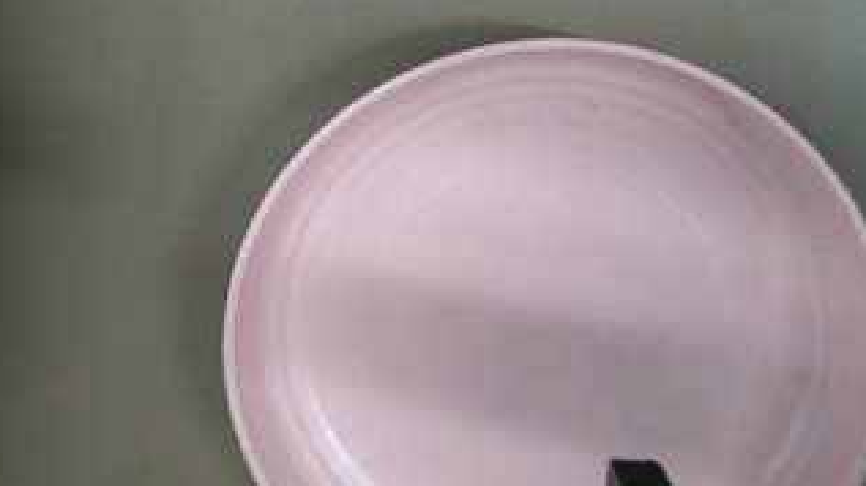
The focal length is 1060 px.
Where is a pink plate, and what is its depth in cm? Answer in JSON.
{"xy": [555, 339], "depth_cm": 33.9}
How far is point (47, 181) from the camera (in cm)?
34.5
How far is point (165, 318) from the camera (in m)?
0.351
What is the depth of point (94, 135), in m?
0.341
